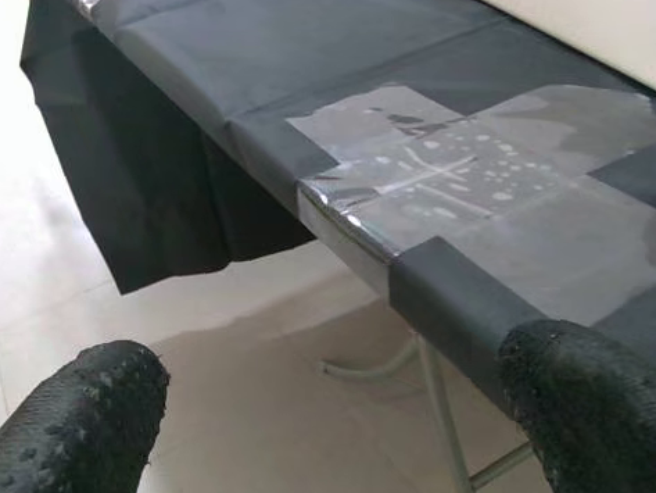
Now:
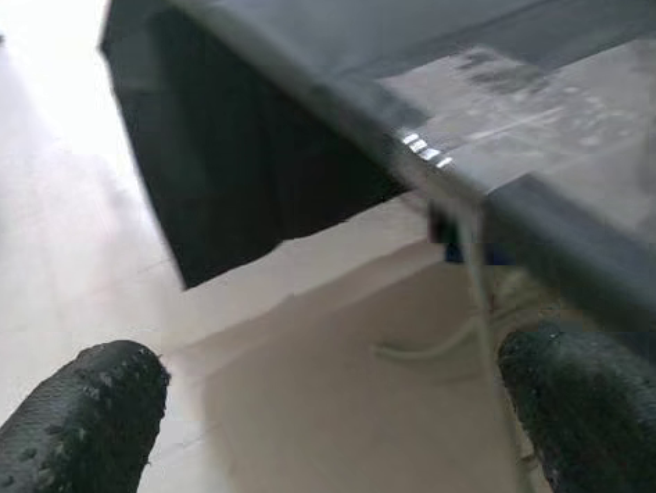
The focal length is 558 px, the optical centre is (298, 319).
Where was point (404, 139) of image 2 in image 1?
[311, 190]
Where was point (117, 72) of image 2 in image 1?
[39, 89]
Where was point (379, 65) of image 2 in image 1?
[289, 104]
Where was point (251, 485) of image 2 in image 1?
out of view
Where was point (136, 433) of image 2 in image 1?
on the gripper
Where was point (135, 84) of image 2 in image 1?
[59, 100]
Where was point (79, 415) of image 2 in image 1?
on the gripper
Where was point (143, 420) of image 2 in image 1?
on the gripper
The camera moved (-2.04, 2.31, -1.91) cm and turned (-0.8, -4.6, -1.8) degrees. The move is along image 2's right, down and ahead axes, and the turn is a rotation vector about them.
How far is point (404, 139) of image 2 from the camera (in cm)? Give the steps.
In image 1: (311, 190)
Lens distortion: small
Without the rotation = (311, 190) rotated by (0.8, 4.6, 1.8) degrees = (360, 182)
Shift in x = 360 - 404 = -44 px
Pixels from centre = 360 - 298 = 62 px
Depth = (focal length * move right - pixels from centre * move ahead) / shift = (558 * (-2.04) - 62 * (-1.91)) / (-44) = (-1138.32 - (-118.42)) / (-44) = -1019.9 / (-44) = 23.2 cm
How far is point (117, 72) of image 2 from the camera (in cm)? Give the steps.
In image 1: (39, 89)
Lens distortion: small
Without the rotation = (39, 89) rotated by (0.8, 4.6, 1.8) degrees = (97, 80)
Shift in x = 97 - 117 = -20 px
Pixels from centre = 97 - 298 = -201 px
Depth = (focal length * move right - pixels from centre * move ahead) / shift = (558 * (-2.04) - (-201) * (-1.91)) / (-20) = (-1138.32 - 383.91) / (-20) = -1522.23 / (-20) = 76.1 cm
